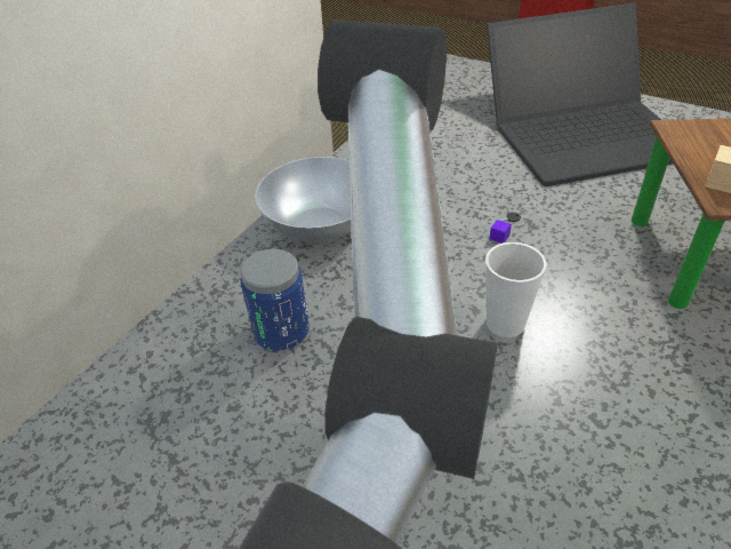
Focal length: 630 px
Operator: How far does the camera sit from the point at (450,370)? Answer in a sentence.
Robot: The camera sees the point at (450,370) at a depth of 11.7in.
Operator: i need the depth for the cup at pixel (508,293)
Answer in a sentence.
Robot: From the viewpoint of this photo, the cup at pixel (508,293) is 30.3in away.
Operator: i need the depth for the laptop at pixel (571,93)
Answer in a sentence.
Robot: From the lens, the laptop at pixel (571,93) is about 48.3in away.
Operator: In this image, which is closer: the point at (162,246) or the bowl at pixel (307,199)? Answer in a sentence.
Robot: For the point at (162,246) versus the bowl at pixel (307,199), closer to the camera is the bowl at pixel (307,199).
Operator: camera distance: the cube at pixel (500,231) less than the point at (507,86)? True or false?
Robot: true
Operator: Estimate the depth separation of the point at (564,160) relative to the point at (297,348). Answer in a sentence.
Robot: The point at (564,160) sits deeper in the scene than the point at (297,348), by 11.0in.
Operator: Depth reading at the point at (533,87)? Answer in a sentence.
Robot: Judging by eye, the point at (533,87) is 47.6in from the camera.
